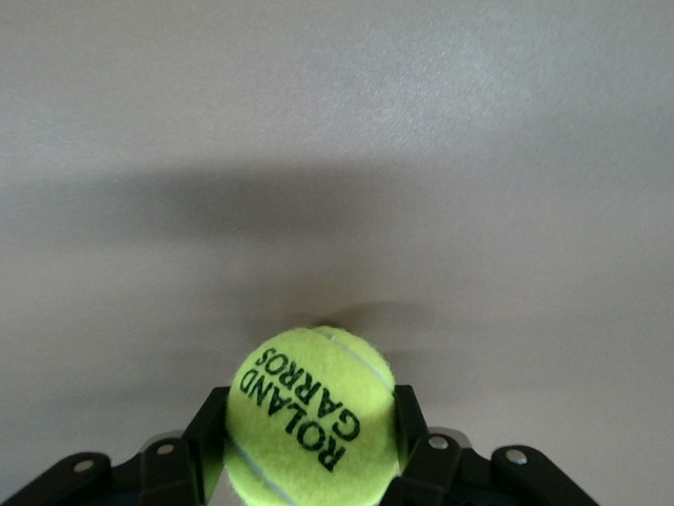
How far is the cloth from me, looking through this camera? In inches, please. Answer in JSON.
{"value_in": null}

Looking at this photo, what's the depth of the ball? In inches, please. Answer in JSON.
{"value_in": 4.8}

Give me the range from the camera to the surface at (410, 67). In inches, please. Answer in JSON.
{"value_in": 5.9}

